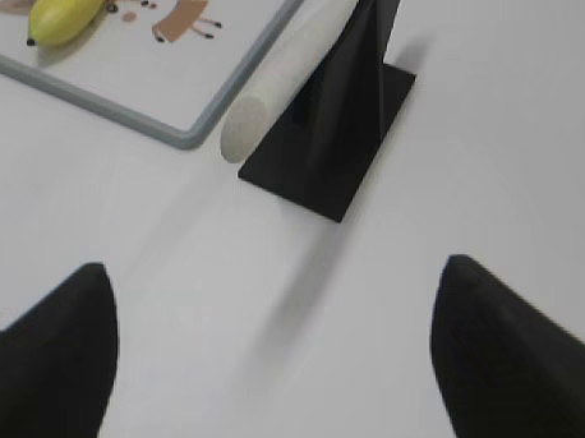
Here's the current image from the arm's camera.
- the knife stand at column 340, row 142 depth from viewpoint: 441 mm
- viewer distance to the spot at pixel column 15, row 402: 79 mm
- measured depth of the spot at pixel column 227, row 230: 399 mm
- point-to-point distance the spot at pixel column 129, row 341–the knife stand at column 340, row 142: 195 mm
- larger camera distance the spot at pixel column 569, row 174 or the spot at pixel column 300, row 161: The spot at pixel column 569, row 174
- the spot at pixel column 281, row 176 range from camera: 400 mm
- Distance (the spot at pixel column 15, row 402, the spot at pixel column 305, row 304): 300 mm
